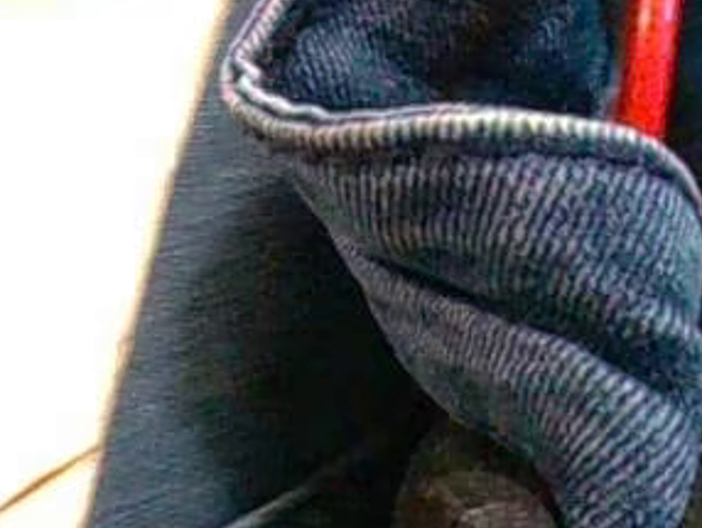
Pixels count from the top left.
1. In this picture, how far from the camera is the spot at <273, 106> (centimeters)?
7.2 cm.
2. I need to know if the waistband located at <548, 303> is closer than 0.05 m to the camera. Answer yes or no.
No.
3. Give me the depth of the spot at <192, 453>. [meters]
0.109 m.
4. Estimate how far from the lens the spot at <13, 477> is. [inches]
14.5 in.
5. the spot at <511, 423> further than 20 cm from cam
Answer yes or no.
No.
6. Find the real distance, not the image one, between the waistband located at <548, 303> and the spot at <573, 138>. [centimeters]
1.1 cm.
